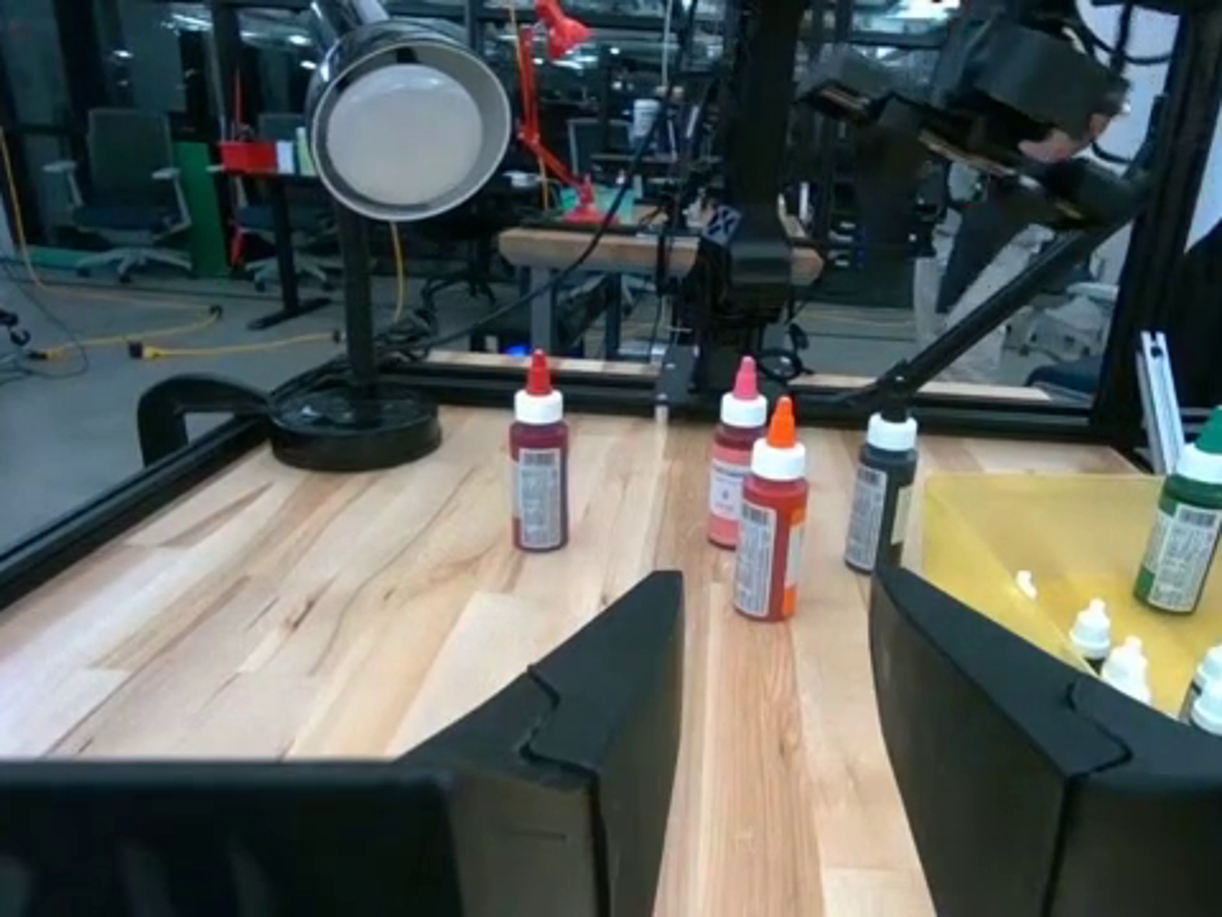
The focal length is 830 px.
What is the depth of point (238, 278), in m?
4.01
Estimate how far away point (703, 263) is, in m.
0.70
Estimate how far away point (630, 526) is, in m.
0.55
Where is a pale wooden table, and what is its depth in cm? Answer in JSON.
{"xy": [271, 635], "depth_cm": 40.6}
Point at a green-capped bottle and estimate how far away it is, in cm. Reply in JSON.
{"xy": [1192, 520], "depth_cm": 46.0}
